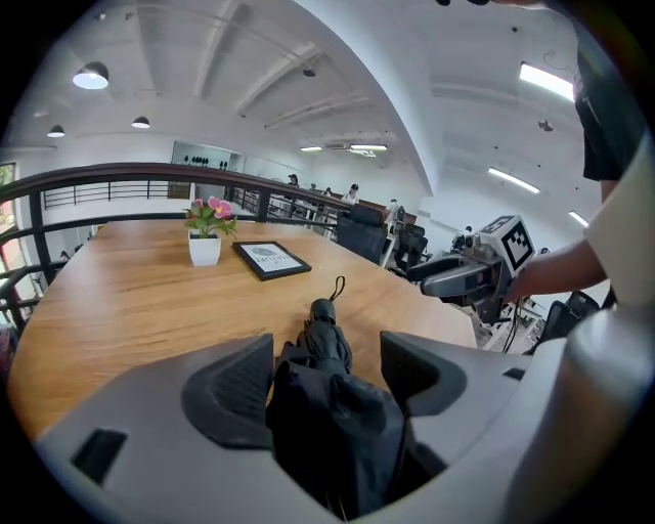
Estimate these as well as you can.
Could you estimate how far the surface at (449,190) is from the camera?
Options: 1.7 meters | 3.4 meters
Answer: 3.4 meters
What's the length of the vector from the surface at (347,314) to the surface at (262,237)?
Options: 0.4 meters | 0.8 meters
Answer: 0.4 meters
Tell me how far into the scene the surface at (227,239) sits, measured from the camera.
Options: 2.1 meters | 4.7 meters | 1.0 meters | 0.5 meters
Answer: 0.5 meters
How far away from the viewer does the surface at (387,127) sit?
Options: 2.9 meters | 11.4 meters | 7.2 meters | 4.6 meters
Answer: 2.9 meters
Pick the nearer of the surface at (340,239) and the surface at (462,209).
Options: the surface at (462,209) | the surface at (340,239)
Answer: the surface at (340,239)
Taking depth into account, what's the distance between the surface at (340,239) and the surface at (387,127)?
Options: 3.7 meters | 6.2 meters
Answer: 3.7 meters
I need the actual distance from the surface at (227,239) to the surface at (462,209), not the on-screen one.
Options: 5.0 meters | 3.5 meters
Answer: 5.0 meters
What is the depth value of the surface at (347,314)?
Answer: 0.3 meters
